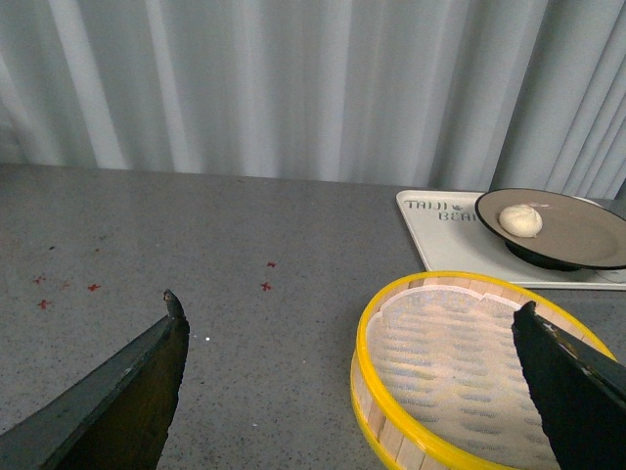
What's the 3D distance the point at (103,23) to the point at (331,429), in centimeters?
Approximately 70.9 cm.

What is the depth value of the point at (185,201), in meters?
Approximately 0.690 m.

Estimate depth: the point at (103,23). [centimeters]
Approximately 64.3 cm.

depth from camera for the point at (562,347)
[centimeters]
Approximately 8.2 cm.

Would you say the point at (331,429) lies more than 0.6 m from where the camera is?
No.

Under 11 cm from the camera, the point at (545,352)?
Yes.

